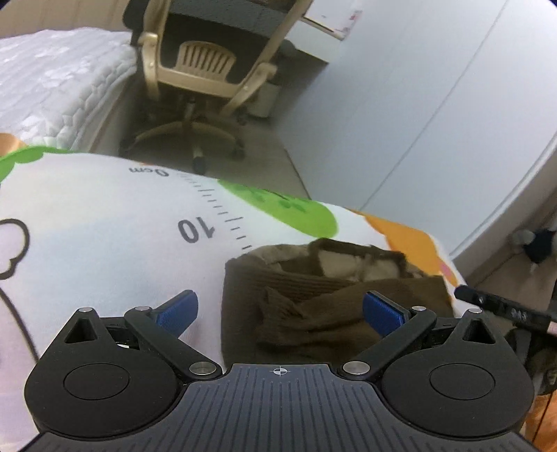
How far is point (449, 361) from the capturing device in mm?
58

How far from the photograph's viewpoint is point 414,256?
0.364m

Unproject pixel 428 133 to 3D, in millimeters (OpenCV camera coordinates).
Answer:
(505, -351, 741)

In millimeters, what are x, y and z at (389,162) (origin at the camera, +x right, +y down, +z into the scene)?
(416, -280, 900)

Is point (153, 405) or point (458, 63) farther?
point (458, 63)

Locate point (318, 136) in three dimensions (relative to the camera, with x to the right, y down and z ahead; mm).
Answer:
(213, -534, 1318)

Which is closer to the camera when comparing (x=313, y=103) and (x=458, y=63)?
(x=458, y=63)

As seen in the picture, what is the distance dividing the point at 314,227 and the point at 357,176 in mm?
858

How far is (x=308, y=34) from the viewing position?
1.003m

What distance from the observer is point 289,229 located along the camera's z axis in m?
0.270

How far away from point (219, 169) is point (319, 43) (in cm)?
82.9

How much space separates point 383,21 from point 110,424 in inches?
56.78

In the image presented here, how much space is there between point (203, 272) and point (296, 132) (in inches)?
57.98

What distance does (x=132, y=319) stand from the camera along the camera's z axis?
8.4 centimetres

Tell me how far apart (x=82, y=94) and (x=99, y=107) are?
70 mm

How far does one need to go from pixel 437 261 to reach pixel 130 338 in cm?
45.2

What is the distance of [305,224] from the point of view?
0.287 m

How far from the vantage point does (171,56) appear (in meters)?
0.688

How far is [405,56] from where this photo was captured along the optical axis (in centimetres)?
78.7

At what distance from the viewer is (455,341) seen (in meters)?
0.067

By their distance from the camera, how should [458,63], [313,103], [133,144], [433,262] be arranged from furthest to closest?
[313,103] → [133,144] → [458,63] → [433,262]

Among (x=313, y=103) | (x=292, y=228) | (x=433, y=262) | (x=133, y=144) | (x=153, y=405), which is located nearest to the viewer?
(x=153, y=405)

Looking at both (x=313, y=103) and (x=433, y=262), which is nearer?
(x=433, y=262)
